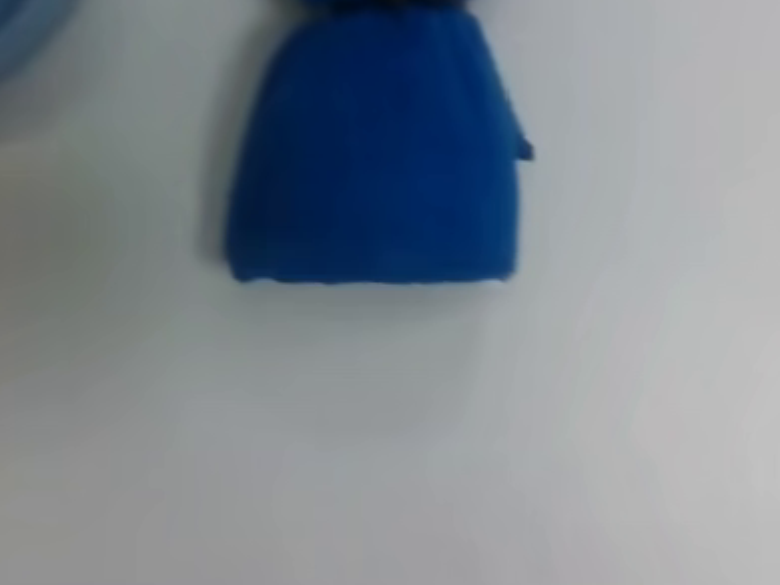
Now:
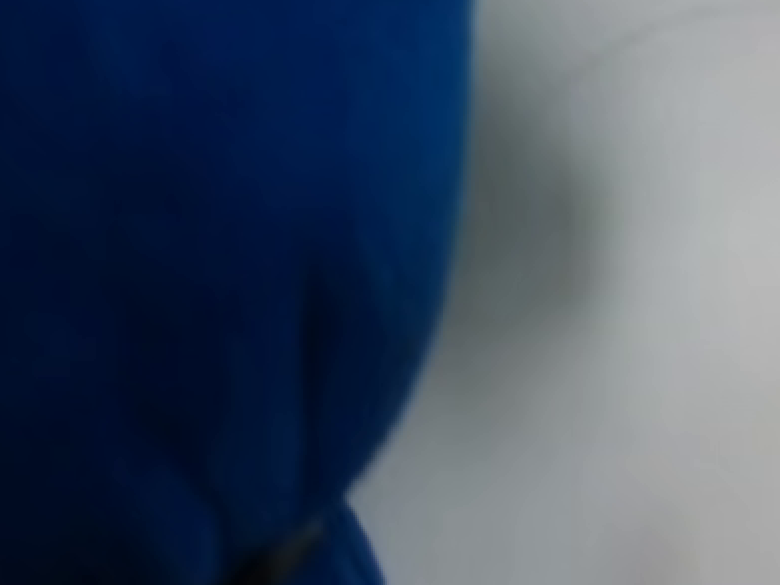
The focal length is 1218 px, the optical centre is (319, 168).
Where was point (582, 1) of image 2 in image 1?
out of view
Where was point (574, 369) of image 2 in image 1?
[594, 23]
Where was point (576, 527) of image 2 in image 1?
[599, 101]
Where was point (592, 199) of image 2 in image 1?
out of view
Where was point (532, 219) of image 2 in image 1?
out of view
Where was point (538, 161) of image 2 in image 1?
out of view
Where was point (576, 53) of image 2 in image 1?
out of view
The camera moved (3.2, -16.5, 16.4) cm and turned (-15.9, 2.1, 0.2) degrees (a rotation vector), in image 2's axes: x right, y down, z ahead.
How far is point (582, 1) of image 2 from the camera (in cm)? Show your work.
Match in image 1: out of view, so can't triangulate
Depth by eye ≈ 15.7 cm
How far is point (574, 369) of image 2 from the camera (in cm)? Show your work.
Match in image 1: (594, 23)
Lens distortion: small
With the camera's turn undone = (594, 23) rotated by (15.9, -2.1, -0.2) degrees = (565, -340)
Disparity in y = -340 − 369 = -709 px
Pixels from centre = -340 − 168 = -508 px
Depth = (focal length × move down − pixels from centre × move ahead) / disparity = (1218 × (-16.5) − (-508) × 16.4) / (-709) = (-20097 − (-8331.2)) / (-709) = -11765.8 / (-709) = 16.6 cm
